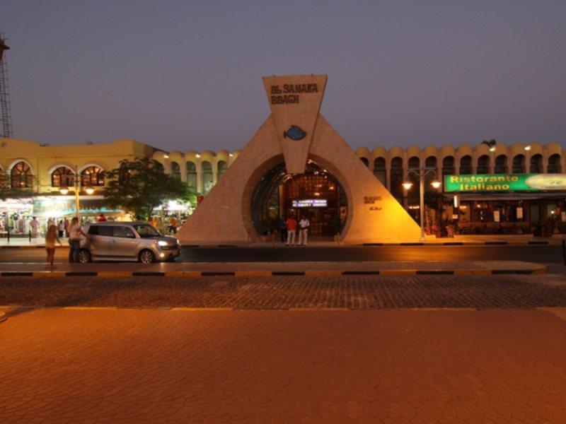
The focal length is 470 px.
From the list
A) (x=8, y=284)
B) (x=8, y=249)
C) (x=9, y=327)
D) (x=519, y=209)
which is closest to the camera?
(x=9, y=327)

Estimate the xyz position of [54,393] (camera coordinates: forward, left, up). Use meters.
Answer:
(4.96, 2.40, -1.90)

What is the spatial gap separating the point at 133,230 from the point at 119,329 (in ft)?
35.4

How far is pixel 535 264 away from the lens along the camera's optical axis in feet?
47.4

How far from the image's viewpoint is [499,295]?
1012 centimetres

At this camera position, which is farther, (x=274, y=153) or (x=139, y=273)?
(x=274, y=153)

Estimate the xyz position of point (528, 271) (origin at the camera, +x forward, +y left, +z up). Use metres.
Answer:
(13.49, -6.99, -1.69)

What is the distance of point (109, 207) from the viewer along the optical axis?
1480 inches

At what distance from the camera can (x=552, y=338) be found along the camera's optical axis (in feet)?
21.8

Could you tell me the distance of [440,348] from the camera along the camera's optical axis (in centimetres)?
624

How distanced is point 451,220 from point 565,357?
29.8 metres

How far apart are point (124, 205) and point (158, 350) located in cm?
2903

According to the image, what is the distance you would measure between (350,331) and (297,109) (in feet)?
71.6

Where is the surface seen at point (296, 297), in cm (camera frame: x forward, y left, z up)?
(1032, -29, -186)

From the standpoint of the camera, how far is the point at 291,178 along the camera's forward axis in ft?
130

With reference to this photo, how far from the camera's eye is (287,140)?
27625 mm

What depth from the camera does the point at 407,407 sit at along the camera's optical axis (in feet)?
14.6

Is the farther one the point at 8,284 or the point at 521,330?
the point at 8,284

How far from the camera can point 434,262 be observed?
50.5 feet

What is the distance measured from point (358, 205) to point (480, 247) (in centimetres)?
721

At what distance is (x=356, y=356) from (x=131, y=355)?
9.57ft

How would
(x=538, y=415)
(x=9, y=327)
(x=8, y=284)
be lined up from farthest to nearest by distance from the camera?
(x=8, y=284) > (x=9, y=327) > (x=538, y=415)

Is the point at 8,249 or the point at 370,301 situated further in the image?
the point at 8,249
